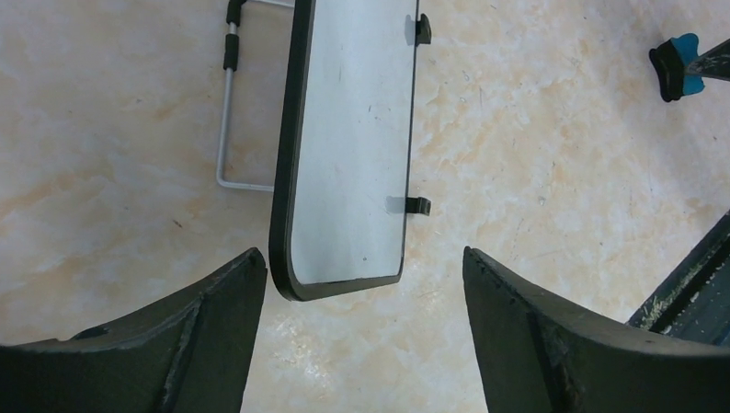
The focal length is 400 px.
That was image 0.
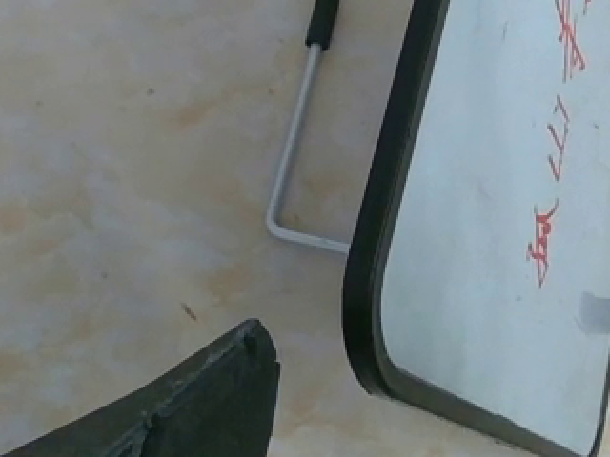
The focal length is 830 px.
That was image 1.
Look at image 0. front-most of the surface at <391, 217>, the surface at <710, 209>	the surface at <391, 217>
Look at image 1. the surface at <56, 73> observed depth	354mm
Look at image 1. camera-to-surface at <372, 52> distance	366mm
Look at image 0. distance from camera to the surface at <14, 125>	256mm
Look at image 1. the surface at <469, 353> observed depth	180mm
